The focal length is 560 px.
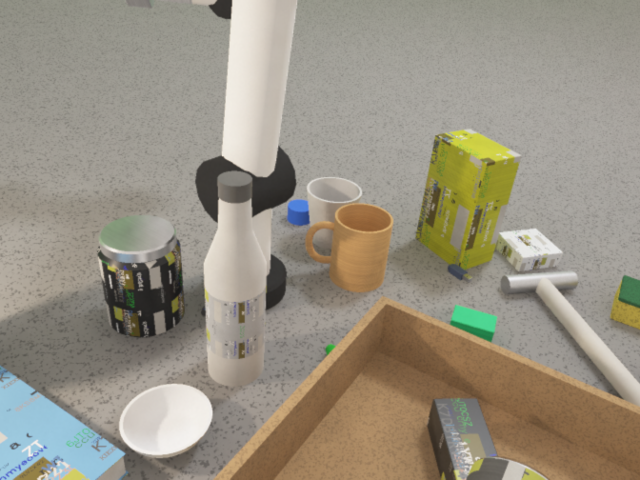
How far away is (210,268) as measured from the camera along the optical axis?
1.758 feet

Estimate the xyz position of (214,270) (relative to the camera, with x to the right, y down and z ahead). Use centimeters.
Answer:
(-9.8, 2.9, 53.3)

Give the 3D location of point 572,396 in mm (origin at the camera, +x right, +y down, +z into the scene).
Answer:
(250, 155, 539)

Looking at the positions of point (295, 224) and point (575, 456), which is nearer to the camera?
point (575, 456)

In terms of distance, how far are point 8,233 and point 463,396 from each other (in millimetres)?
651

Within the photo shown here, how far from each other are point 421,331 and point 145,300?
302 mm

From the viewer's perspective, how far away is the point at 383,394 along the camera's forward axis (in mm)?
603

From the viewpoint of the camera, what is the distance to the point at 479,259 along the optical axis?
82.7 cm

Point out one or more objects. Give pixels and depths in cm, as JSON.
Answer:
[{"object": "box", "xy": [466, 197], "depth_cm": 76.7}, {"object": "block", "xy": [474, 322], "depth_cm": 67.8}, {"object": "hammer", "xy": [581, 331], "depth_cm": 68.5}]

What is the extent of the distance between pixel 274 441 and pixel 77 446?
172mm

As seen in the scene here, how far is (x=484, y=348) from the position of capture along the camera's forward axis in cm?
57.3

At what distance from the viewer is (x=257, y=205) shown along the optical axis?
0.630 m

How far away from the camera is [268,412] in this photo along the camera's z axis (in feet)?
1.897

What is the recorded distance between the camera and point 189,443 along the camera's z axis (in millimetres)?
512

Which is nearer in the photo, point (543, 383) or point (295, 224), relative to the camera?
point (543, 383)

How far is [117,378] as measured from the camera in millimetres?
605

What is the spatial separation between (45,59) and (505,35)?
174.9cm
